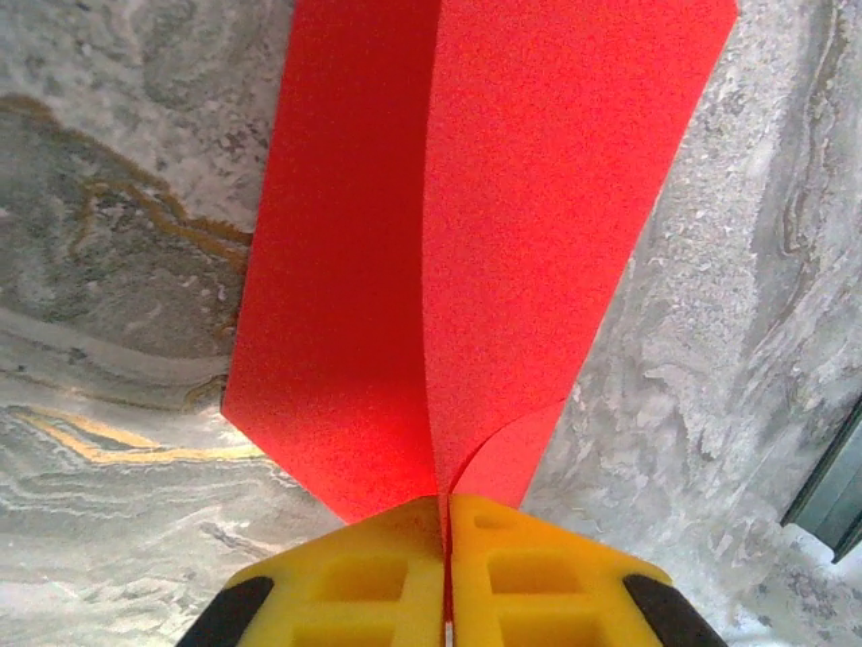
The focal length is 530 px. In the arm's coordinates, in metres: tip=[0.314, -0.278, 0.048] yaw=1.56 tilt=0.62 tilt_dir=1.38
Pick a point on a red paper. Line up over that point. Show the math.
Red paper: pixel (418, 317)
Spot straight below the gripper: (361, 422)
Offset right in the picture: about 0.000 m
Offset up in the picture: about 0.039 m
Picture right, in the arm's axes = (cos(yaw), sin(yaw)) = (cos(1.56), sin(1.56)) = (0.011, 1.000)
Picture up, in the arm's axes = (-sin(yaw), cos(yaw)) = (-1.000, 0.011)
Move = offset right * picture right + offset up * picture up = 0.000 * (0.011, 1.000) + 0.039 * (-1.000, 0.011) = (-0.039, 0.000) m
New position = tip + move = (0.314, -0.278) + (-0.039, 0.000) = (0.275, -0.278) m
Length of the move = sqrt((-0.039)^2 + 0.000^2) = 0.039 m
Lined up before moving (within 0.02 m)? 0.039 >= 0.02, so no
